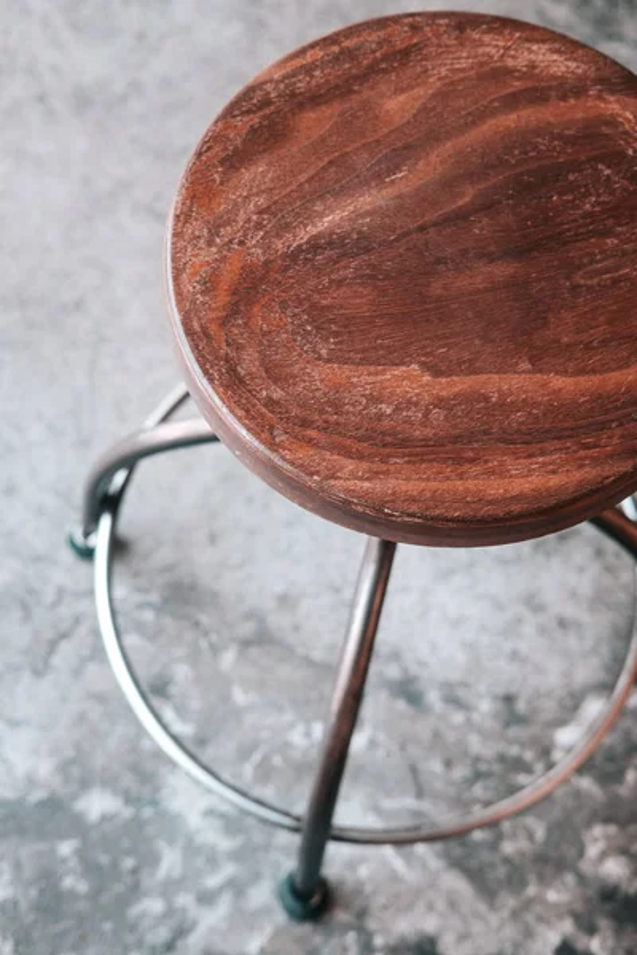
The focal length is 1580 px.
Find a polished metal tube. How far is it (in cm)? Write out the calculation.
Position in the image: (344, 710)
Edge pixels: (303, 895), (382, 541)
Span in the image = √((382 - 303)² + (895 - 541)²) = 363 px
Real span ≈ 29.0 cm
Distance from the camera = focal length × real span / span in the image = 1580 × 29.0 / 363 = 126.2 cm
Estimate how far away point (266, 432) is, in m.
1.085
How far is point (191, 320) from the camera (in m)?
1.117
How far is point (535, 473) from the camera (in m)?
1.090
